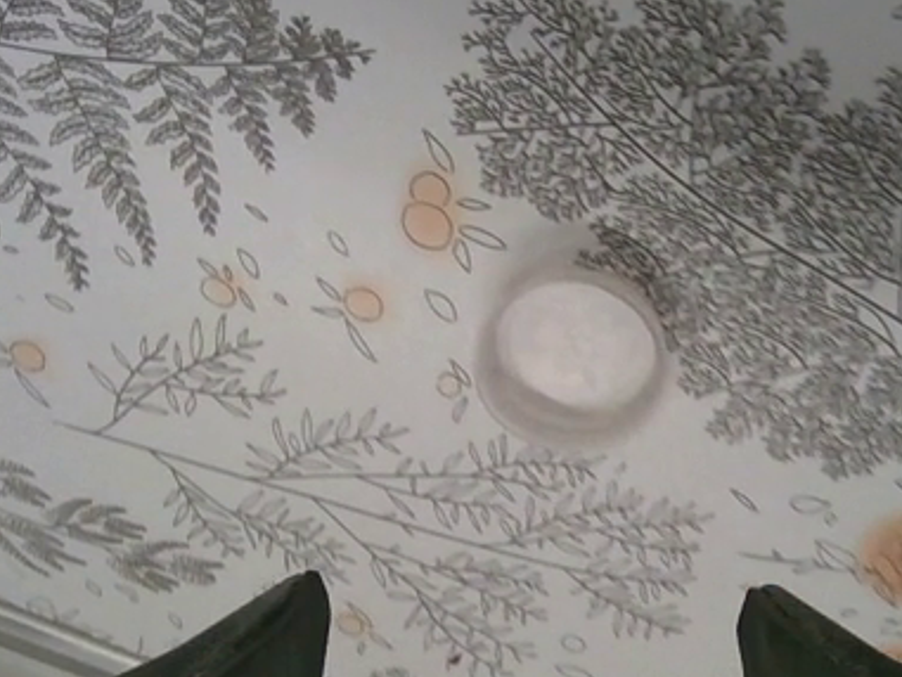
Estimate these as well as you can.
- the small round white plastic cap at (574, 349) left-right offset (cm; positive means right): 0.8
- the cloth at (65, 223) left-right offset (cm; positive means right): -10.6
